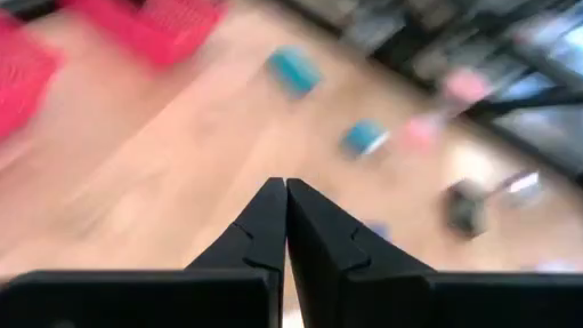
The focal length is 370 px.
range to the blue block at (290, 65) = 458mm
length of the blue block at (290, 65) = 67mm
